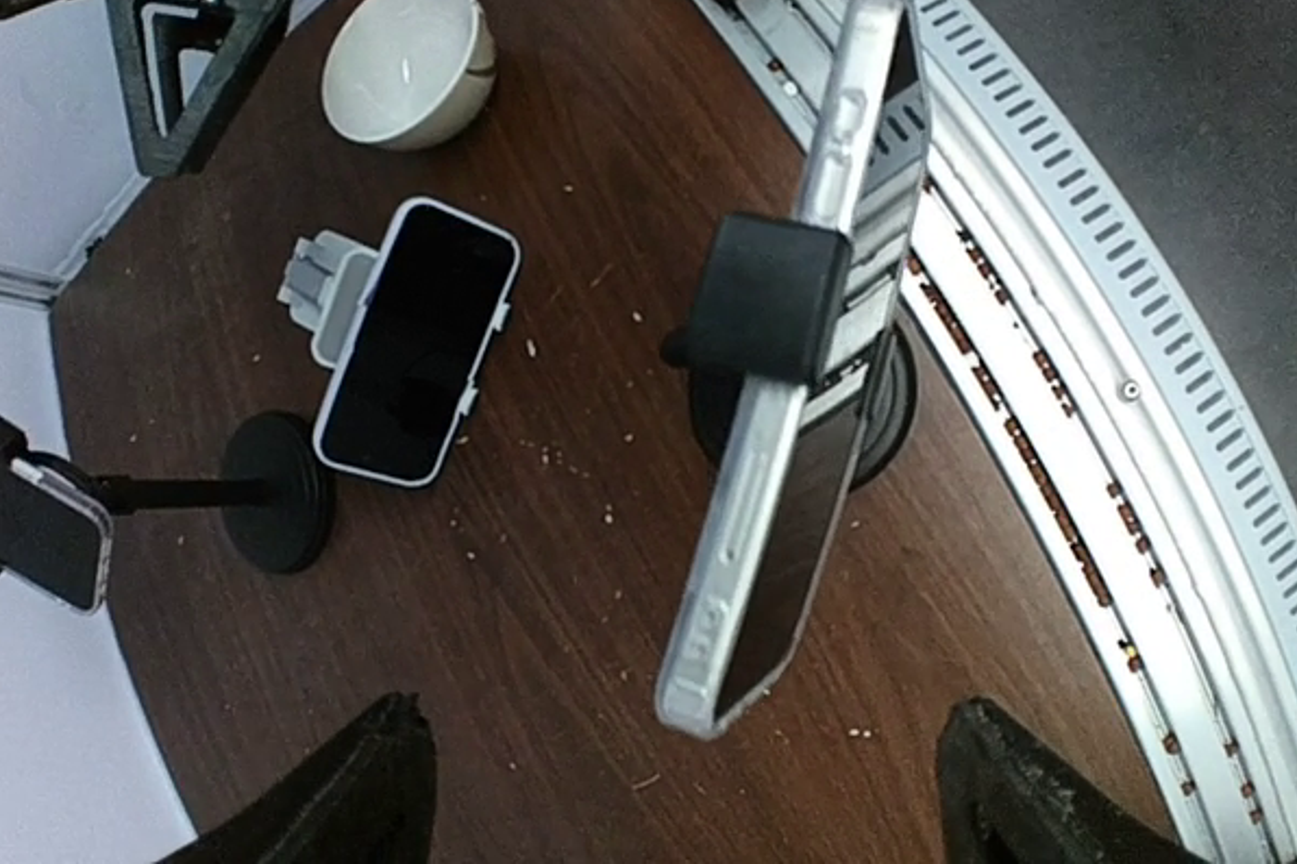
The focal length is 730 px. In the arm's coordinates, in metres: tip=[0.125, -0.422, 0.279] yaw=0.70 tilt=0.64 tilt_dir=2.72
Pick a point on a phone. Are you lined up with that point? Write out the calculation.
Phone: pixel (434, 307)
Going straight down, the gripper lands at: (739, 686)
Error right in the image: about -0.210 m
Error up in the image: about 0.122 m
Image right, in the arm's axes = (cos(yaw), sin(yaw)) = (cos(0.70), sin(0.70)) = (0.765, 0.644)
Image up, in the arm's axes = (-sin(yaw), cos(yaw)) = (-0.644, 0.765)
Move = error right * image right + error up * image up = -0.210 * (0.765, 0.644) + 0.122 * (-0.644, 0.765) = (-0.239, -0.042) m
Goal = tip + move = (0.125, -0.422) + (-0.239, -0.042) = (-0.114, -0.464) m
Length of the move = sqrt((-0.239)^2 + (-0.042)^2) = 0.243 m
Lined up (within 0.02 m)? 0.243 >= 0.02, so no
